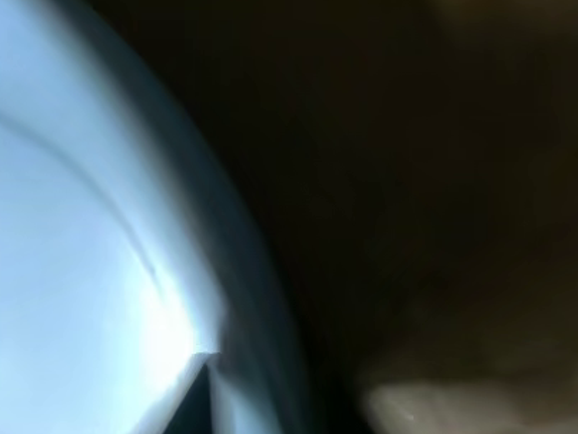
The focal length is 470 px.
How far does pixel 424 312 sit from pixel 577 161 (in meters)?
0.04

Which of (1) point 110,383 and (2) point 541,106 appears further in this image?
(1) point 110,383

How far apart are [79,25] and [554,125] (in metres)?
0.09

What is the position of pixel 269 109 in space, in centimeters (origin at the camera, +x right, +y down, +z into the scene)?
(-0.4, -2.0, 8.8)

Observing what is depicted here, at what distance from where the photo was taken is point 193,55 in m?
0.09

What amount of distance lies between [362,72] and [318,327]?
52mm

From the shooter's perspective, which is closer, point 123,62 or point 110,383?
point 123,62

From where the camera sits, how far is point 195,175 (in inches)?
3.76

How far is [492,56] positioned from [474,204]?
0.98 inches

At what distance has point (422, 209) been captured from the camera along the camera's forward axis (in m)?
0.09

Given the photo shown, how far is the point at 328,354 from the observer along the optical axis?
9.9 centimetres

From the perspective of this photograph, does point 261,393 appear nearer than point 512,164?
No

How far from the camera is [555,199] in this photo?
8.0 centimetres

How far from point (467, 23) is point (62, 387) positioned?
12.6 cm

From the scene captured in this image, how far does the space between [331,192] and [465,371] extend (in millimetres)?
44

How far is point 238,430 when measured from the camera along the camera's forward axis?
110mm

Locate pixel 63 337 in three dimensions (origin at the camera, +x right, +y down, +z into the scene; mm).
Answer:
(-58, 31, 116)

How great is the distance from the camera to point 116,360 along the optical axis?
114mm

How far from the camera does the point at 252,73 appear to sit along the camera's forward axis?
0.09 metres

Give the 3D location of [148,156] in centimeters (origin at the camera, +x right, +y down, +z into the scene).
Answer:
(-3.0, -1.3, 9.7)

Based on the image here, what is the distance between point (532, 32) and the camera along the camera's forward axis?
7.5 cm
